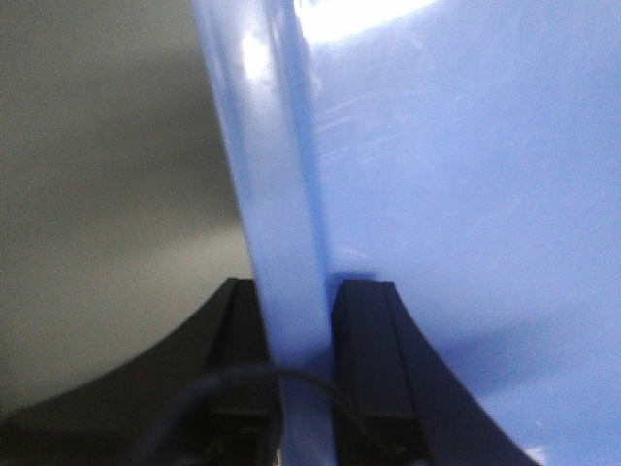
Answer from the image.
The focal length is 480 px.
| closer to camera (the spot at (392, 146) vs the spot at (372, 322)) | The spot at (372, 322). |
| camera-to-spot at (274, 350) distance | 9.1 cm. |
| the spot at (466, 215) z distance from camera | 12.1 cm. |
| lens-to-spot at (405, 113) distance | 11.5 cm. |
| measured depth of the spot at (407, 53) | 11.6 cm. |
